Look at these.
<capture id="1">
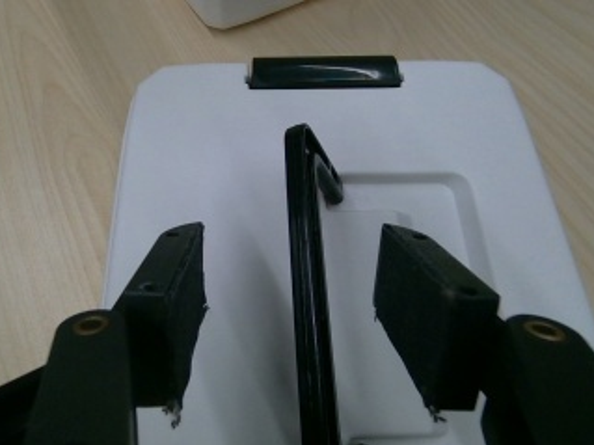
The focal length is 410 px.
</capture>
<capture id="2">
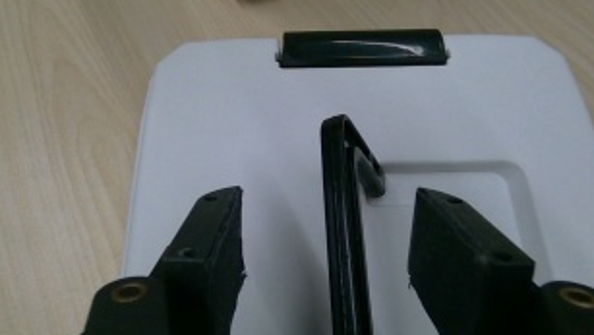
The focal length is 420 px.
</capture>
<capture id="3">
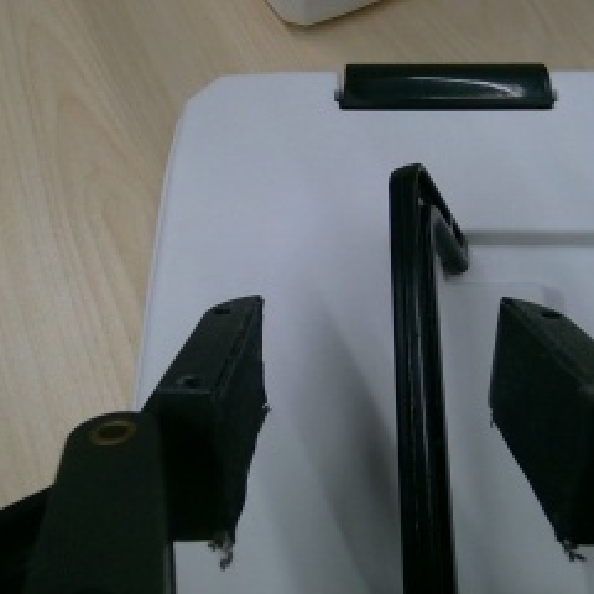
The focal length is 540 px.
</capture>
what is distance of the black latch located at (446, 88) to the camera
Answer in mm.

170 mm.

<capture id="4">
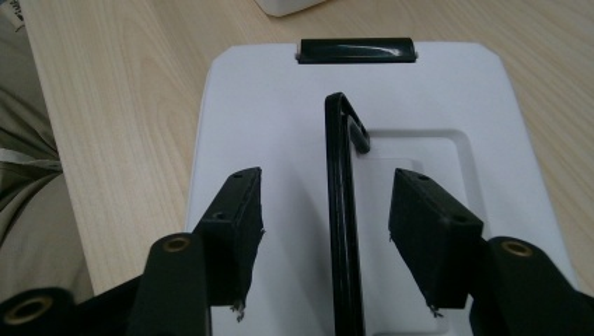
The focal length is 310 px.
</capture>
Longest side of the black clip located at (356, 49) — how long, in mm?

66 mm.

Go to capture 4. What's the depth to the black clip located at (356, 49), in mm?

174 mm.

